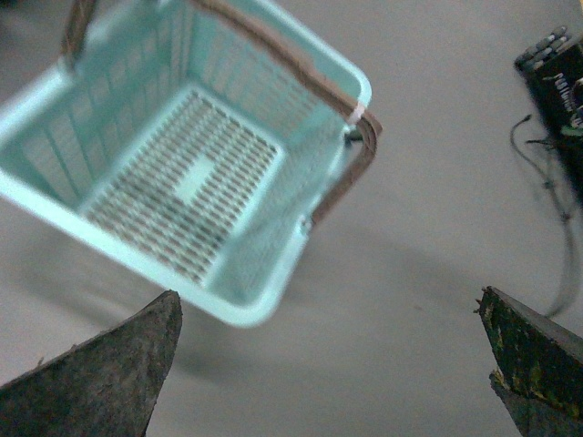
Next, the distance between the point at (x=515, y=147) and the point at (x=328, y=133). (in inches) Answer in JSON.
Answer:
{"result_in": 28.5}
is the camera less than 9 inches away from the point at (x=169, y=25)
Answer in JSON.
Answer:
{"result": false}
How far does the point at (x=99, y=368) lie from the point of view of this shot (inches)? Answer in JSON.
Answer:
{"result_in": 2.8}
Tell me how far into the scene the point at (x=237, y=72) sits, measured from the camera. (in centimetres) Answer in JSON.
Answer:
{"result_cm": 55.0}
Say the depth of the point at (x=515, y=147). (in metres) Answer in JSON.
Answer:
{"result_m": 0.961}
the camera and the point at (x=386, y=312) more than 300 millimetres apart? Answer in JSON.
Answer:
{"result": true}
